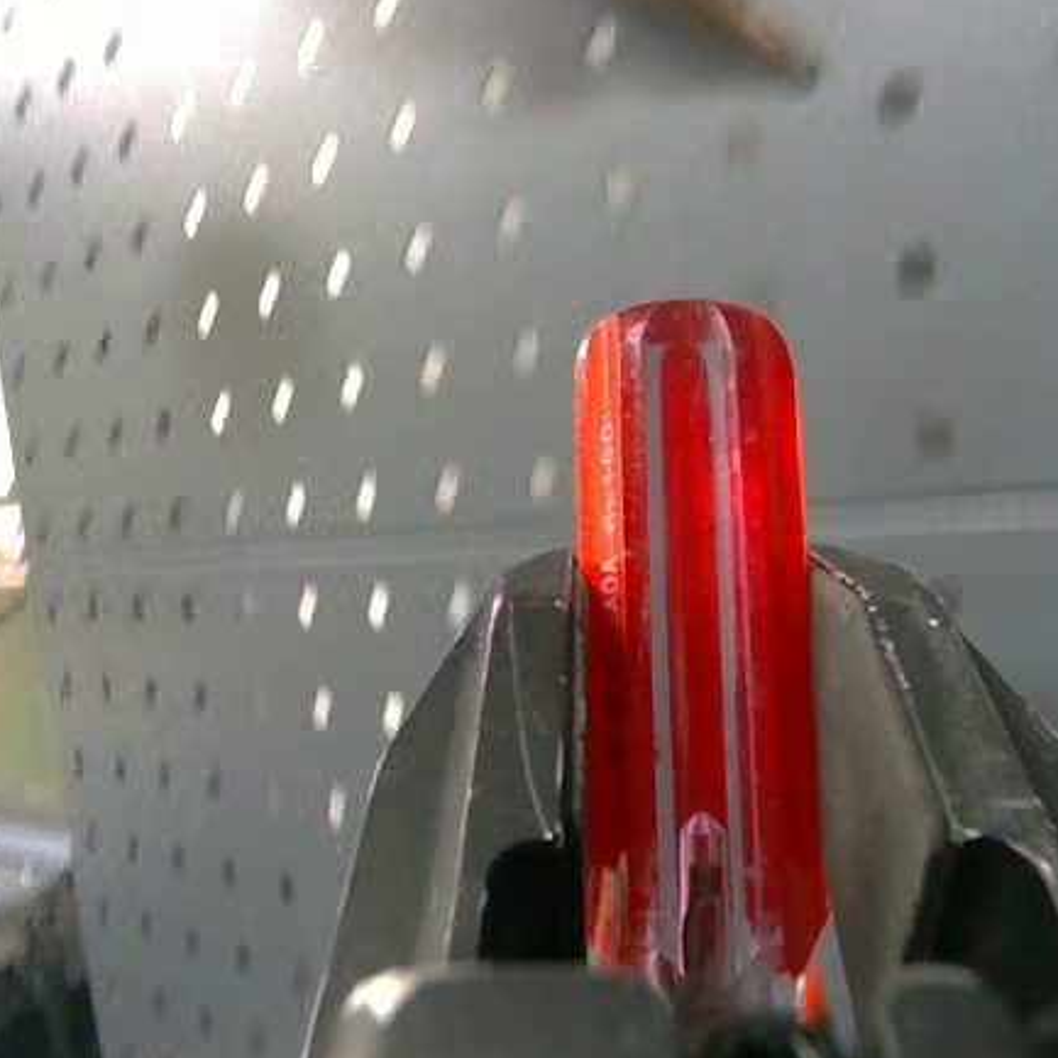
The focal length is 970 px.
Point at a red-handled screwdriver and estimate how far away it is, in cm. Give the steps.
Position in the image: (687, 524)
Opposite edges: (675, 301), (707, 933)
Apparent span = sqrt((707 - 675)^2 + (933 - 301)^2) = 633 px
True span ≈ 6.0 cm
Depth = focal length * true span / apparent span = 970 * 6.0 / 633 = 9.2 cm
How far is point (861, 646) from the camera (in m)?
0.080
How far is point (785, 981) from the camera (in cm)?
8.5
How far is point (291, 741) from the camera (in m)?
0.227
